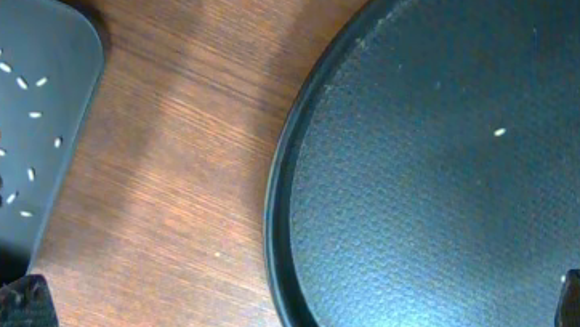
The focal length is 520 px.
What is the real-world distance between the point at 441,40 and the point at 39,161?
24.1 centimetres

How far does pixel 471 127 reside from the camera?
1.026ft

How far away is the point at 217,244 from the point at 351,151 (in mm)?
102

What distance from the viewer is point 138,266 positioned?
334 mm

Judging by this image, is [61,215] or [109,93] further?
[61,215]

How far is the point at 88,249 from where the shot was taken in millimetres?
327

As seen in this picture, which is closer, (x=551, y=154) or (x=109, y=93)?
(x=109, y=93)

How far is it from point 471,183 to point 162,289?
0.206m

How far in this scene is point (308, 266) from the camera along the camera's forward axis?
0.338 m

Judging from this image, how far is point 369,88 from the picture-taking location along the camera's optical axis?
30.0 cm

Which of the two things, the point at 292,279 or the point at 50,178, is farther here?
the point at 292,279

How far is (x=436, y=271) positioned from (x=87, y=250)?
0.221m

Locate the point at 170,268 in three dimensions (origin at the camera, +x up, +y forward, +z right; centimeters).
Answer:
(-6.5, 33.5, -7.4)

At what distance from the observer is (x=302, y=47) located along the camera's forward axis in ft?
0.963

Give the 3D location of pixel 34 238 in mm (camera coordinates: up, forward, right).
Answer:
(-44, 320, -152)

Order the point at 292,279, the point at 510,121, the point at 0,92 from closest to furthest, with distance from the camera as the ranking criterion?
1. the point at 0,92
2. the point at 510,121
3. the point at 292,279

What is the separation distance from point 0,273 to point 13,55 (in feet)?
0.440

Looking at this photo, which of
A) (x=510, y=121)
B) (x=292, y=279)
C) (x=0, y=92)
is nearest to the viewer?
(x=0, y=92)

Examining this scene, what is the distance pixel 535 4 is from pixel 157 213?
25.6 centimetres

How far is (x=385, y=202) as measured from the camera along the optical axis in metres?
0.326

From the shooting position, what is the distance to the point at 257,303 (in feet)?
1.141

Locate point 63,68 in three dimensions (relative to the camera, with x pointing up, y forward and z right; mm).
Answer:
(53, 286, -124)

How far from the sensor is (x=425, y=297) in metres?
0.351
